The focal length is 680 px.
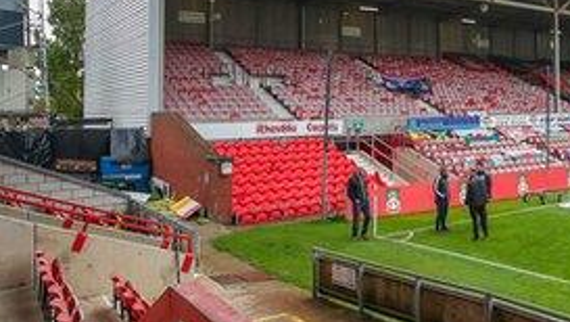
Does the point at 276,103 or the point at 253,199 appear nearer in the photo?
the point at 253,199

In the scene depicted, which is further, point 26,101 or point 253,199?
point 26,101

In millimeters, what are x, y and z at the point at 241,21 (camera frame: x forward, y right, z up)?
(34308, -2081, 6965)

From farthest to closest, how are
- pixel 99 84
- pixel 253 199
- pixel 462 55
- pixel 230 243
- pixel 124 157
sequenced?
pixel 462 55
pixel 99 84
pixel 124 157
pixel 253 199
pixel 230 243

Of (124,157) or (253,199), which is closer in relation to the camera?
(253,199)

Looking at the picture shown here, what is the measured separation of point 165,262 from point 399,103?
20171 mm

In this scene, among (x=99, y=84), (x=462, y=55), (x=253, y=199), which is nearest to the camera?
(x=253, y=199)

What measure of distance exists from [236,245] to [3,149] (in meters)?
11.3

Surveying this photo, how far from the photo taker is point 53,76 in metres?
47.9

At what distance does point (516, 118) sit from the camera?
33035mm

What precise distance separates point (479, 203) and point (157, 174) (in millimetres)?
12640

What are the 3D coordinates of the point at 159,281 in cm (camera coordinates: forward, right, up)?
(1338, -221, -217)

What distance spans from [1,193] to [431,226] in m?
10.4

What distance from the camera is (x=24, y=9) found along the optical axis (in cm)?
3269

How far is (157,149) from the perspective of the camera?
24582mm

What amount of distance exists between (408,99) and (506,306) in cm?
2484

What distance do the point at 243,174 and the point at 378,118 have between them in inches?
303

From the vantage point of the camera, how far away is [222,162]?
21.2 meters

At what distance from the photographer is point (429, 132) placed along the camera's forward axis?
28.2 m

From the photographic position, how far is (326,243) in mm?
17241

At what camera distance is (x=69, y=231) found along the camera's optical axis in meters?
12.4

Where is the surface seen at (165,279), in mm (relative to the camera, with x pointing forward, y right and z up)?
(13481, -2115, -2156)

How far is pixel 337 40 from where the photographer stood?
37.2 meters
